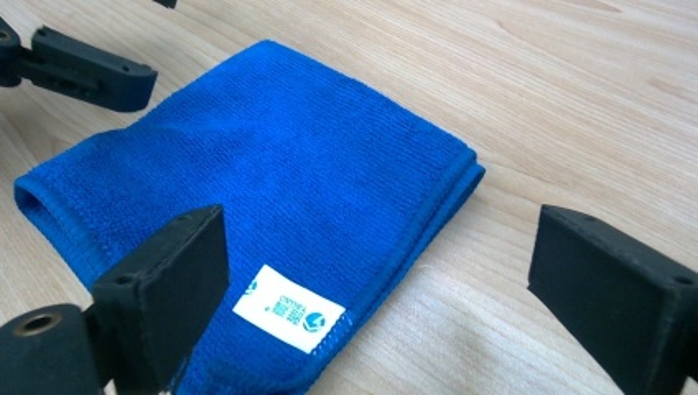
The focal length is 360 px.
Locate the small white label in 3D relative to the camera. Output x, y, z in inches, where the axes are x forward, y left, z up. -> 5.2, 0.9, -1.6
